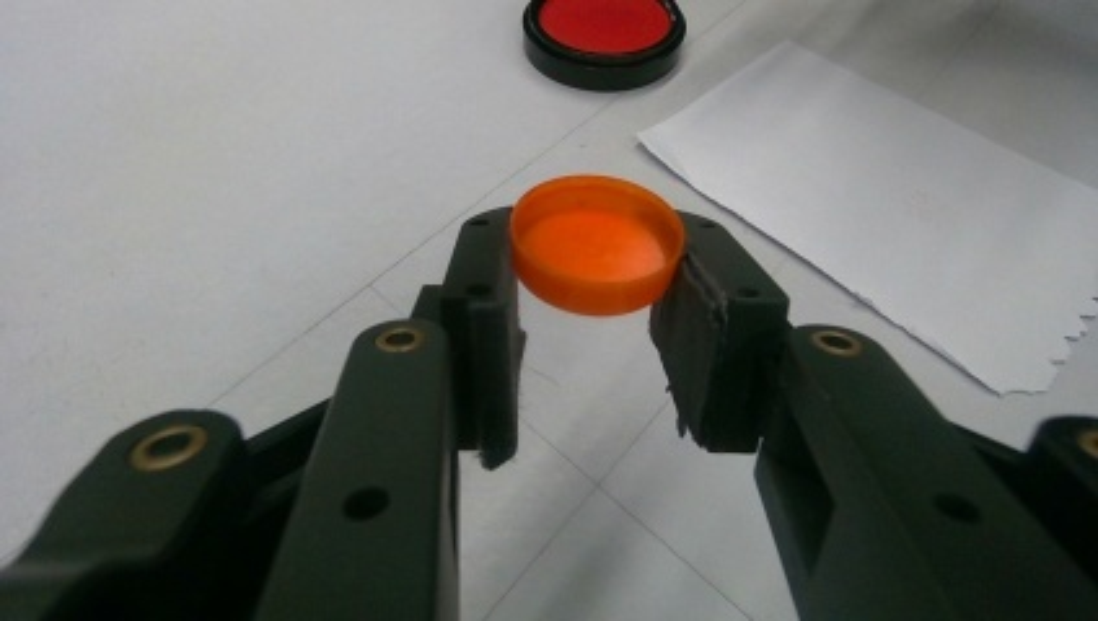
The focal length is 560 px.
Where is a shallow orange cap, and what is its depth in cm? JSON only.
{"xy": [596, 231], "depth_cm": 10.6}
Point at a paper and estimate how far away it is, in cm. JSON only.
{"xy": [951, 228], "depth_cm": 19.1}
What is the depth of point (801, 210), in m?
0.194
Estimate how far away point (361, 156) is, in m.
0.206
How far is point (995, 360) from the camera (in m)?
0.163
